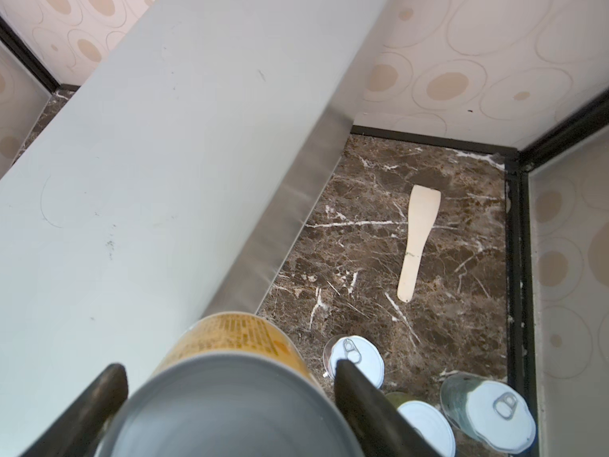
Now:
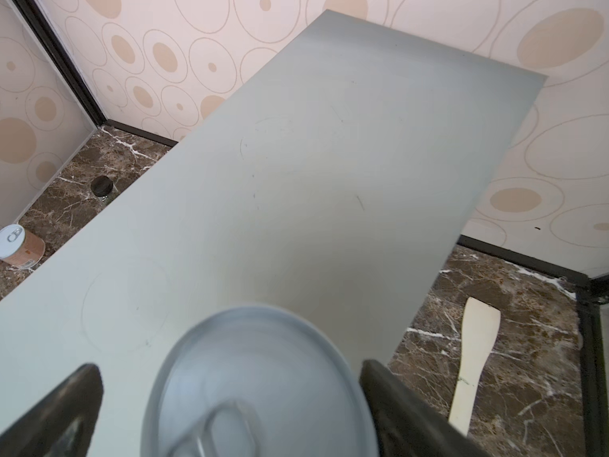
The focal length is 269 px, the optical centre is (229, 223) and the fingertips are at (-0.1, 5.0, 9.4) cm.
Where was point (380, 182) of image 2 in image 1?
[279, 57]
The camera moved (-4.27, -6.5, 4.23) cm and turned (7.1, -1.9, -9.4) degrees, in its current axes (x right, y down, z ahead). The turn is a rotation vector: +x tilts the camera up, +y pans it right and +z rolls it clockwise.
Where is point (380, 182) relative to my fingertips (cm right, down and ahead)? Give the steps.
Same point in image 1: (279, 57)
Lens distortion: small
Without the rotation = (279, 57) rotated by (-7.1, 1.9, 9.4) degrees = (307, 109)
Shift in x = 307 - 380 = -73 px
Pixels from centre = 307 - 229 = 78 px
Depth = (focal length × move right - pixels from centre × move ahead) / shift = (269 × (-4.27) - 78 × 4.23) / (-73) = (-1148.63 - 329.94) / (-73) = -1478.57 / (-73) = 20.3 cm
Right of the camera ≈ 11.4 cm
Down from the camera ≈ -2.9 cm
Offset = (right, down, depth) - fingertips = (11.4, -2.9, 20.3) - (-0.1, 5.0, 9.4) = (11.5, -7.9, 10.9) cm
If I closed now, would that point be between the fingertips? no
